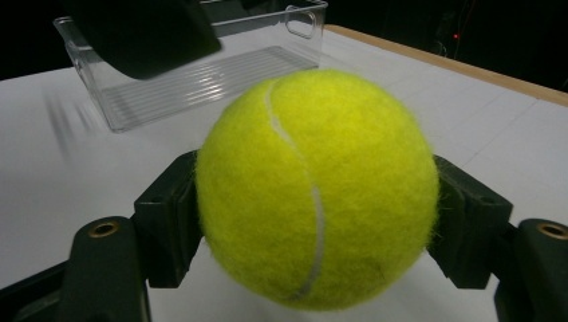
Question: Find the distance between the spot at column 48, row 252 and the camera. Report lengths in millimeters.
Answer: The depth is 158 mm.

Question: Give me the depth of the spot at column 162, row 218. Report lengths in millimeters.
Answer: The spot at column 162, row 218 sits about 66 mm away.

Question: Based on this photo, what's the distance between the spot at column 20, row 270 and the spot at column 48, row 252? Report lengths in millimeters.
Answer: Just about 13 mm.

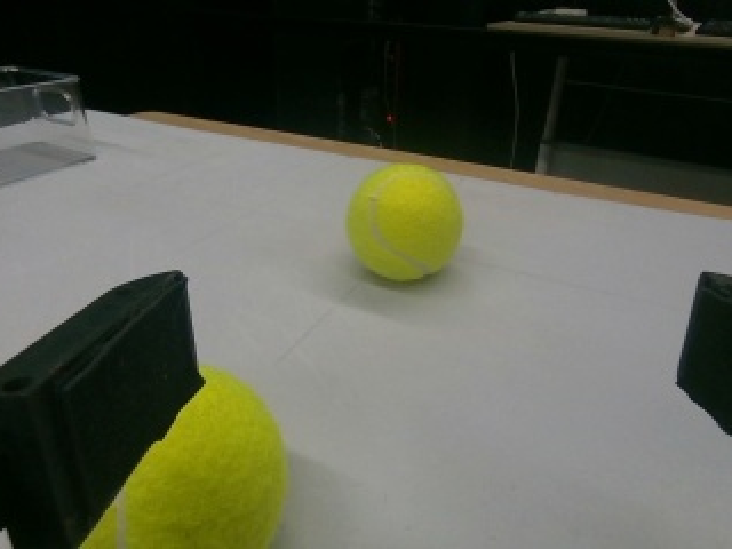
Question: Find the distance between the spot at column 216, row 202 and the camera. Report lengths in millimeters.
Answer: The depth is 392 mm.

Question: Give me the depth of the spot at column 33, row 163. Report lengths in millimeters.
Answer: The spot at column 33, row 163 sits about 437 mm away.

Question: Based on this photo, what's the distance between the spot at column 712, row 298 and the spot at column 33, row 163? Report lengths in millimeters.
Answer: Just about 504 mm.

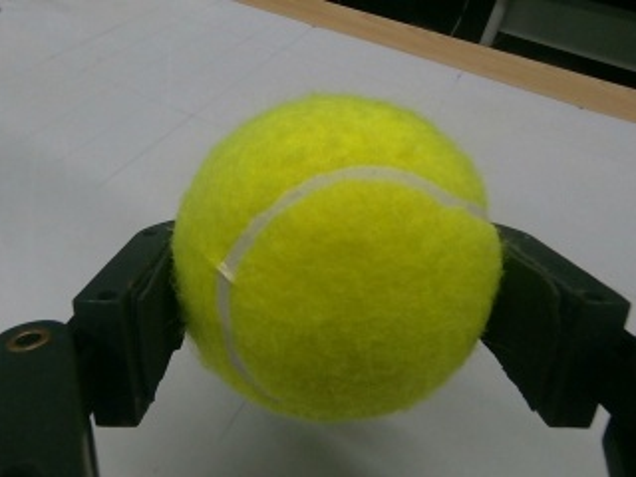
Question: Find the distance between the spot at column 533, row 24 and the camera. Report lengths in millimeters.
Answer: The depth is 1306 mm.

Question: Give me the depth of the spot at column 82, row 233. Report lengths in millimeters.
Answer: The spot at column 82, row 233 sits about 183 mm away.

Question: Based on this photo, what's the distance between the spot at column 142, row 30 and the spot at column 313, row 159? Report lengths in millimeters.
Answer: Just about 316 mm.

